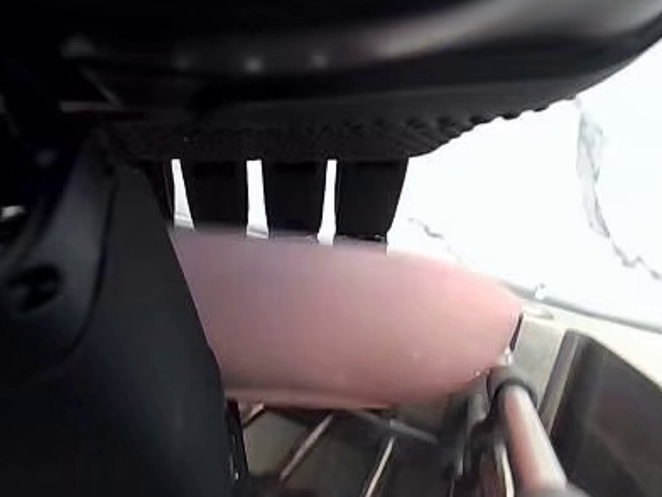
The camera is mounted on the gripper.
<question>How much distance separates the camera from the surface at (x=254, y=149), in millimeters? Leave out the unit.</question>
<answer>78</answer>
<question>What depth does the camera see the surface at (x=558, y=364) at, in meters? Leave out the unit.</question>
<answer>0.114</answer>
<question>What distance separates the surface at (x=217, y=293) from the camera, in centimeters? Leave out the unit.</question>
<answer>8.7</answer>
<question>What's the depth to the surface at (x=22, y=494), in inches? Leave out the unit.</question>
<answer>2.4</answer>
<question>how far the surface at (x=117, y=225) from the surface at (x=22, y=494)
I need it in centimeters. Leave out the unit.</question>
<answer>3.5</answer>
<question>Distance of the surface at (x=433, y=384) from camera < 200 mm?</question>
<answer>Yes.</answer>
